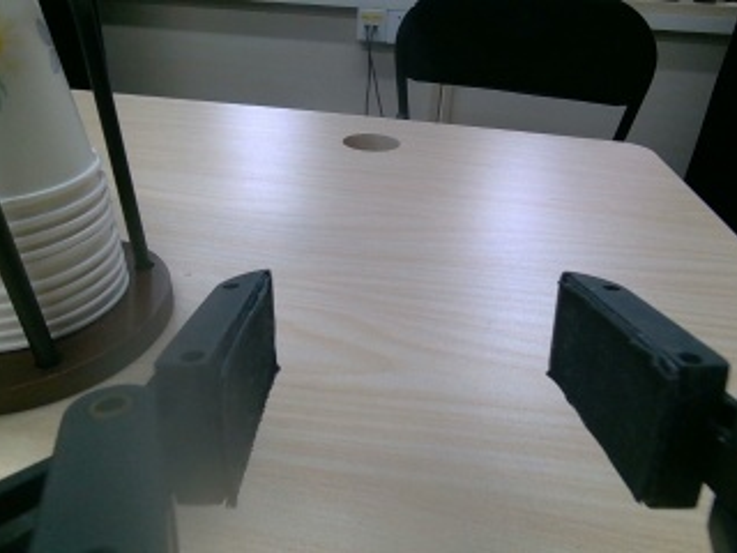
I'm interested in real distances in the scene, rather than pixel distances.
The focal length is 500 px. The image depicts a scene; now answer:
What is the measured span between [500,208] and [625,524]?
0.218m

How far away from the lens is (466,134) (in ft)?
1.524

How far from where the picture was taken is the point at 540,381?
187 millimetres

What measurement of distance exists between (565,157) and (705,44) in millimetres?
1140

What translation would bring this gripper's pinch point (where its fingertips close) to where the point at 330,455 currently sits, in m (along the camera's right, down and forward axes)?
(-0.021, 0.047, 0.043)

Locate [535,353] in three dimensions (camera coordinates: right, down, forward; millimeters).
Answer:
(67, 31, 201)

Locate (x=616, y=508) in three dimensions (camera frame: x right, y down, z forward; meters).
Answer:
(0.072, 0.067, 0.144)

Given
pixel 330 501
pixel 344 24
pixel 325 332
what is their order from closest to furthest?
pixel 330 501
pixel 325 332
pixel 344 24

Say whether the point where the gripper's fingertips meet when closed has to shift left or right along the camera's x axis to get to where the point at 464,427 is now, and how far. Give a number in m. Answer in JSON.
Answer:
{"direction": "right", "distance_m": 0.023}

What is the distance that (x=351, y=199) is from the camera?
1.066 feet

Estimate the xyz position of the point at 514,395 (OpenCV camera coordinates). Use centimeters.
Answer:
(5.3, 4.3, 18.1)

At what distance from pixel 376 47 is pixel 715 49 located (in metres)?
0.864

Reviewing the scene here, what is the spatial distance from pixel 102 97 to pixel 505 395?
18.2 centimetres

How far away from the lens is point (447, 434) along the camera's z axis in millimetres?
164

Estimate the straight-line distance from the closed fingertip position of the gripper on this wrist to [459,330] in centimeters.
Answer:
10.5

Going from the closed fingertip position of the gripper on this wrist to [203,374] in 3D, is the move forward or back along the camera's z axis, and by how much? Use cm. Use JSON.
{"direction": "back", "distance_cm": 4.6}

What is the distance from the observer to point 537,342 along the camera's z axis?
0.683 feet

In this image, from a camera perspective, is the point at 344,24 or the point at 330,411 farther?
the point at 344,24

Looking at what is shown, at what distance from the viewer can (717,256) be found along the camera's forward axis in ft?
0.921

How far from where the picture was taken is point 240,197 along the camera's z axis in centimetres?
31.9

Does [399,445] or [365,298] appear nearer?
[399,445]

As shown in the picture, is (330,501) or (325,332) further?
(325,332)

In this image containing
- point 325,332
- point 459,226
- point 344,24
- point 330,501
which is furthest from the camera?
point 344,24

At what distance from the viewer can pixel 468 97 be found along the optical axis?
137.7cm

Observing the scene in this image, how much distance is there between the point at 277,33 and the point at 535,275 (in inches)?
57.07

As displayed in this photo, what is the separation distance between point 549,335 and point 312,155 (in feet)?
0.820

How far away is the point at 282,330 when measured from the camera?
206mm
